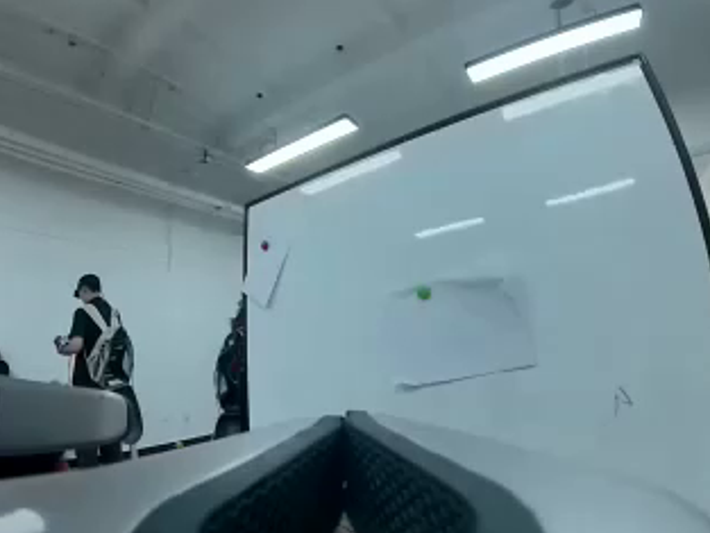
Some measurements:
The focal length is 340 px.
[request] For my lab report, what is the width of the paper at column 448, row 332?
[A] 34.2 centimeters [B] 20.1 centimeters
[reply] [B]
[request] For this image, determine the depth of the paper at column 448, row 332.
[A] 39.1 centimeters [B] 68.1 centimeters [C] 12.9 centimeters [D] 22.5 centimeters
[reply] [B]
